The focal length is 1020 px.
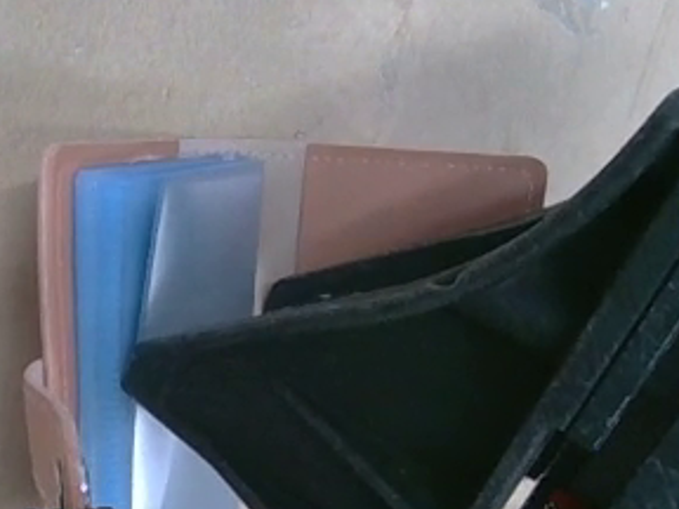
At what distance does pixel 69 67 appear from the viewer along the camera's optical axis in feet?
0.745

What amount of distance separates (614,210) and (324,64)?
0.447 feet

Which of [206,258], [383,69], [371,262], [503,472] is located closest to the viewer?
[503,472]

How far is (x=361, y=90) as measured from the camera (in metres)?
0.292

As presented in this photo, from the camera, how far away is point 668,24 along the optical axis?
39.0 cm

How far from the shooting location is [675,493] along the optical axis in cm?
16.9

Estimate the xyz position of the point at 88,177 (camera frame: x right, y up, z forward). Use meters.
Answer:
(-0.048, 0.015, 0.192)

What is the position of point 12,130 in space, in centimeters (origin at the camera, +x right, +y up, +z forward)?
(-7.2, 2.8, 21.9)

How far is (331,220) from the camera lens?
9.96 inches

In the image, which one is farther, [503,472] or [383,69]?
[383,69]

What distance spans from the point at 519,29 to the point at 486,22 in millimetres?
16

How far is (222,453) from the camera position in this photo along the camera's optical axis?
0.655 ft

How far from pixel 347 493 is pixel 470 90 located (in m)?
0.168

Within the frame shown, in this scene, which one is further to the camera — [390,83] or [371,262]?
[390,83]

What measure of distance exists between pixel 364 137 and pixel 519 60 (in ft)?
0.226

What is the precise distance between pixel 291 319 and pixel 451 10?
0.153 m

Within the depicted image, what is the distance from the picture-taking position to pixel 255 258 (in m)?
0.238

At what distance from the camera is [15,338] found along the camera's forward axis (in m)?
0.226

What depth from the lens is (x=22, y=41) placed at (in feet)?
0.715

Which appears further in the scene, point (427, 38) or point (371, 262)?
point (427, 38)

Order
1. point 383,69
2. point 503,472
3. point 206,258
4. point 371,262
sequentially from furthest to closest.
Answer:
point 383,69 → point 371,262 → point 206,258 → point 503,472

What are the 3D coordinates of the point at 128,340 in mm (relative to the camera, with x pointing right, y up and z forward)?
(-44, -18, 207)

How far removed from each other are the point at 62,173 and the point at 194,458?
3.04 inches
